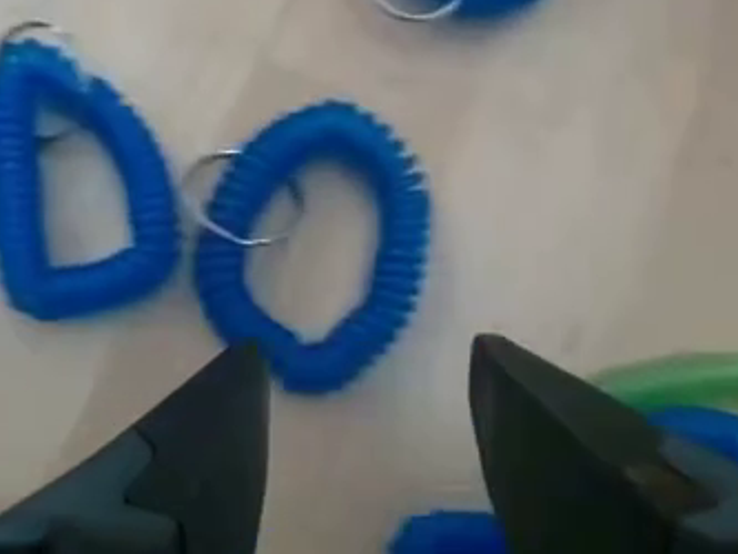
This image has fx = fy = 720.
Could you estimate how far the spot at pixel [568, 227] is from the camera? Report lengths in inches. 6.3 inches from the camera.
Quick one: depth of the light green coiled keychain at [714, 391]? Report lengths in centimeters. It's roughly 14.9 centimeters from the lens.
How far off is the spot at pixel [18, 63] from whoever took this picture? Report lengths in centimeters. Approximately 13.6 centimeters.
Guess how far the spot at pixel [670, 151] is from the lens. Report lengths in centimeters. About 16.8 centimeters from the camera.
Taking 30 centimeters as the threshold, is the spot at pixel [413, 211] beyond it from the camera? no
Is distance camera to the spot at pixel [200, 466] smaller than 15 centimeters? yes
